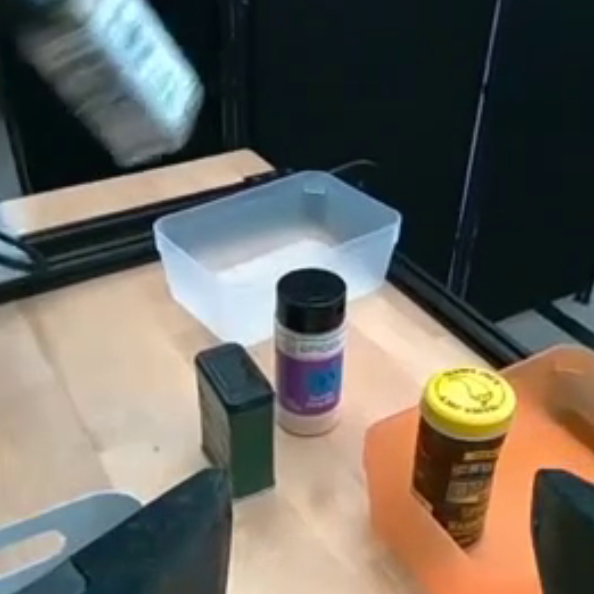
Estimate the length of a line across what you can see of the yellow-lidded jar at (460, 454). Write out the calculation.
Actual span ≈ 4.2 cm
Edge pixels: (417, 443), (494, 463)
Apparent span = √((494 - 417)² + (463 - 443)²) = 80 px
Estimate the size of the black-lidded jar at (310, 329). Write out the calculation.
Actual span ≈ 11.4 cm
Edge pixels: (310, 269), (310, 433)
Apparent span = 433 - 269 = 164 px
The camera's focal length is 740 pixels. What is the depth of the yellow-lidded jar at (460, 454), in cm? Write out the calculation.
Distance from the camera = focal length · actual span / apparent span = 740 · 4.2 / 80 = 38.9 cm
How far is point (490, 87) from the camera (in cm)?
156.0
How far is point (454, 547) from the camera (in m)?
0.377
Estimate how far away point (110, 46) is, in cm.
33.8
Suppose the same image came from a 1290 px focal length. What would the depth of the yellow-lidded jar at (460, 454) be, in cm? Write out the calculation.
Distance from the camera = focal length · actual span / apparent span = 1290 · 4.2 / 80 = 67.7 cm
